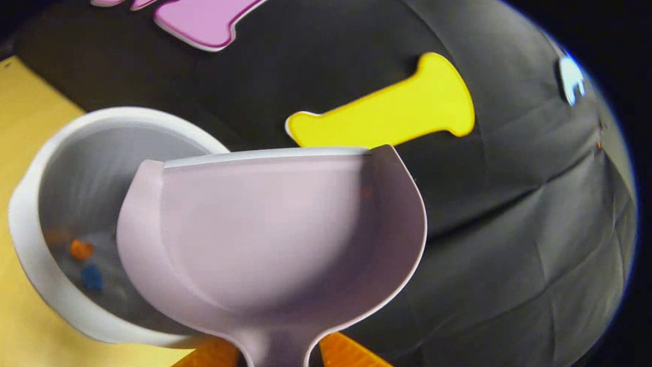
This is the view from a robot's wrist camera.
1. Estimate how far from the lens the spot at (345, 230) is.
6.5 inches or so.
2. Which is closer: the spot at (383, 248), the spot at (151, 94)?
The spot at (383, 248), I think.
3. How much distance separates the camera from the spot at (300, 309)?
5.0 inches.
4. What's the distance between the spot at (219, 173) and the spot at (379, 253)?
It's about 5.3 inches.
5. What is the distance between the camera and the spot at (379, 253)?
Estimated at 6.1 inches.
